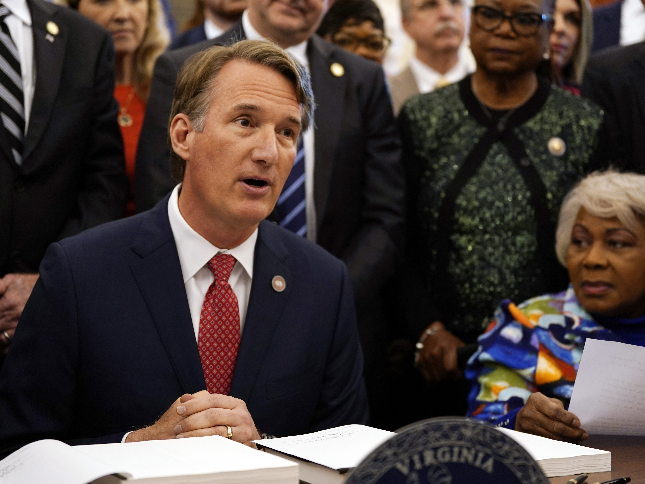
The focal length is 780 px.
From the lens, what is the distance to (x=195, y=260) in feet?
7.31

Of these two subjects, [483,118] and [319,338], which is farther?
[483,118]

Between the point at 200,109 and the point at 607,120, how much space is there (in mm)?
2158

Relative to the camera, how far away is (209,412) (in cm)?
176

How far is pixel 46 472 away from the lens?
139 cm

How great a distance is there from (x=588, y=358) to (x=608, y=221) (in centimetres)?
108

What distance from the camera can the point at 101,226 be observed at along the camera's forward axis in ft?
7.50

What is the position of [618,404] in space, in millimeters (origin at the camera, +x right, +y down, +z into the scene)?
(761, 417, 1997)

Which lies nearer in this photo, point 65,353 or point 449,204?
point 65,353

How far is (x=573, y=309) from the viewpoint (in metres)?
2.83

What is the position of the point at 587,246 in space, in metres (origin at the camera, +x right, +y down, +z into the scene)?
(0.99, 0.02, 2.89)

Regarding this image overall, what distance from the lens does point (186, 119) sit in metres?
2.35

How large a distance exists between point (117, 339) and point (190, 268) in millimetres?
289

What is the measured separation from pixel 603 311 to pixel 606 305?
0.03 metres

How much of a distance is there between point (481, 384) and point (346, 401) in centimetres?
62

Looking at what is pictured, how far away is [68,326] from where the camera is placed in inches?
80.1

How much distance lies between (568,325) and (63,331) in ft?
5.63

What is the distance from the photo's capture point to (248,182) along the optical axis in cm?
225

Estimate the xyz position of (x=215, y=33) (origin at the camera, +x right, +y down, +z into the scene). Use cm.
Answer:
(-59, -115, 431)

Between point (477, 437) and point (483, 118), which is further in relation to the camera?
point (483, 118)

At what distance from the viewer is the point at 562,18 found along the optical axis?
14.1 feet

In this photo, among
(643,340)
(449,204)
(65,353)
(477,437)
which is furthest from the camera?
(449,204)

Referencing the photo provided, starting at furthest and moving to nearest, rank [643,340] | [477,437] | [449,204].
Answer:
1. [449,204]
2. [643,340]
3. [477,437]
